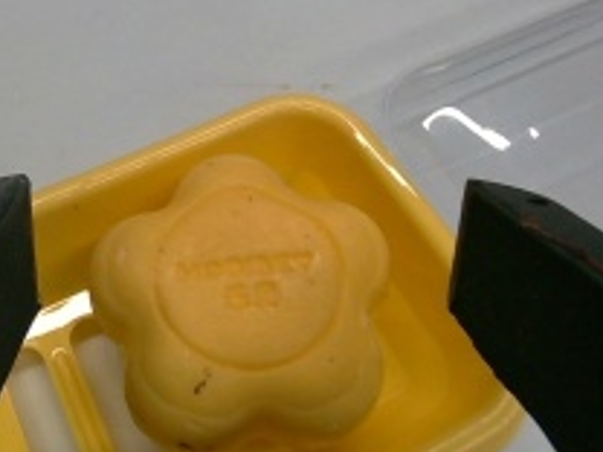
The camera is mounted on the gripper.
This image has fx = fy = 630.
**Question:** what is distance of the yellow soap dish near (416,392) to the camera
Round it. Tell me briefly.
**Answer:** That's 15 cm.

**Question:** What depth would a depth sensor at the camera report for the yellow flower-shaped soap near (242,299)? Round it. Tell me briefly.
**Answer:** Roughly 12 cm from the viewpoint.

**Question:** I'd like the distance from the camera to pixel (288,325). Round it. Tell me briefly.
**Answer:** Somewhere near 12 cm.

**Question:** Work out how far the yellow flower-shaped soap near (242,299) is from the yellow soap dish near (416,392). Round it. Tell me briefly.
**Answer:** It comes to 5 cm.

**Question:** In this picture, how far from the camera is pixel (123,186)? Round it. Tell me briefly.
**Answer:** The depth is 14 cm.

